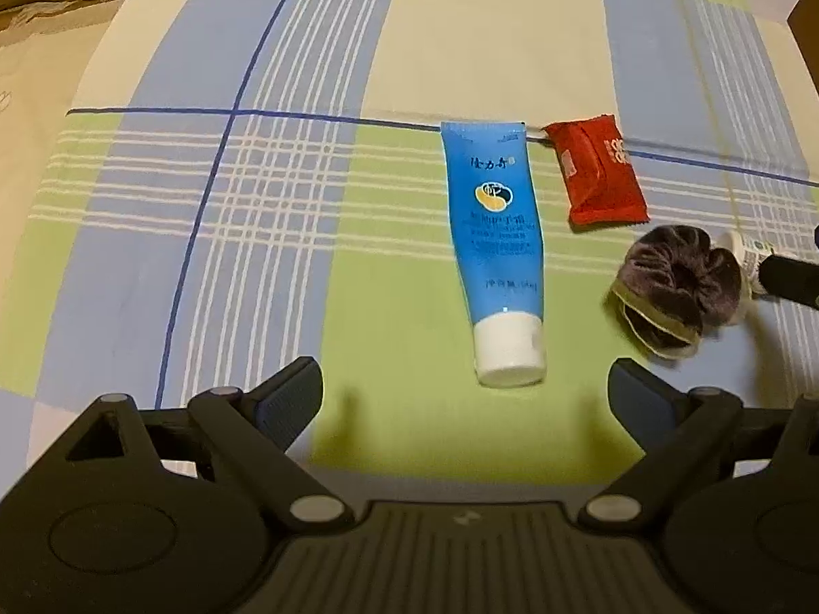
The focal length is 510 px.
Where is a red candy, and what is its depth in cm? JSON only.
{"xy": [598, 174], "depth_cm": 24.1}
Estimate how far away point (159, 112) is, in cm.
24.7
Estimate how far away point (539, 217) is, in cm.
24.7
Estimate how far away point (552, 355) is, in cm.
21.7
